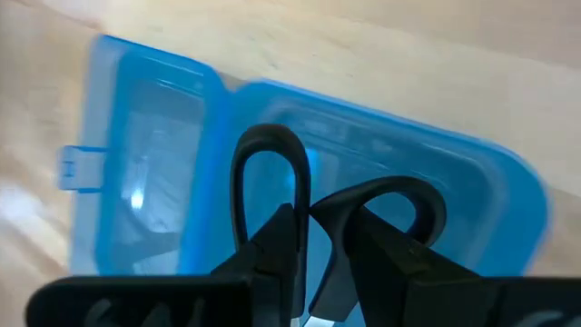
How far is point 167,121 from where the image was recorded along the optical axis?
19.7cm

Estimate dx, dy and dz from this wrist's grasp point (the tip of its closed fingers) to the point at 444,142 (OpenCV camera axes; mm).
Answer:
(55, -28, 18)

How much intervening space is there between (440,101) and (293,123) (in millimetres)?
69

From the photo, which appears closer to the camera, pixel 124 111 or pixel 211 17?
pixel 211 17

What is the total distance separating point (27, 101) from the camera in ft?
0.91

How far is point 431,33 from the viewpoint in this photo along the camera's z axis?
0.12 meters

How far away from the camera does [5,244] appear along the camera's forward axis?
13.19 inches

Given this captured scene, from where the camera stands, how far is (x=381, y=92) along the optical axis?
133 mm

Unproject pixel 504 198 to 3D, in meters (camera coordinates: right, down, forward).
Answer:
(0.087, 0.014, 0.121)

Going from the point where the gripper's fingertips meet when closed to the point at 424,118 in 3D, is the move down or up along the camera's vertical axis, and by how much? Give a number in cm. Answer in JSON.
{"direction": "up", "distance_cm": 3.9}

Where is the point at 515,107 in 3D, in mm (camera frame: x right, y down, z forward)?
(87, -22, 114)

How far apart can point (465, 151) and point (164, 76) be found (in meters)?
0.18

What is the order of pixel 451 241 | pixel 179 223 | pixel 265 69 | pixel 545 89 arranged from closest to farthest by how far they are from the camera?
pixel 545 89, pixel 451 241, pixel 265 69, pixel 179 223

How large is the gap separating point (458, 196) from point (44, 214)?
36.4 cm

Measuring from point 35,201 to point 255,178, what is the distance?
275 millimetres

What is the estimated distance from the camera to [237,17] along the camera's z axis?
6.38 inches

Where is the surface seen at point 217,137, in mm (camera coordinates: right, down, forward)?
(-46, -17, 180)

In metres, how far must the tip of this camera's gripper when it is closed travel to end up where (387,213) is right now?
0.04

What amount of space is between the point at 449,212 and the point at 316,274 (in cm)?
7.4

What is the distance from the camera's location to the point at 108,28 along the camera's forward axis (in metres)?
0.22

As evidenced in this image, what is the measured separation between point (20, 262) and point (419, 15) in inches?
17.50

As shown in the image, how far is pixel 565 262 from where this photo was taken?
115 millimetres

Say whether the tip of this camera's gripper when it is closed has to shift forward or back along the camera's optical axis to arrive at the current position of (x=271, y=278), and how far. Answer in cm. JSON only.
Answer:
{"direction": "back", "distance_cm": 5.4}

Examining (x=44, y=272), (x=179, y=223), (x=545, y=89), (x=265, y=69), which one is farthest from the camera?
(x=44, y=272)

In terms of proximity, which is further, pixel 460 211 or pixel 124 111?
pixel 124 111

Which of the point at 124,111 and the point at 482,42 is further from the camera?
the point at 124,111

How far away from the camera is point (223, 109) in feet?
0.58
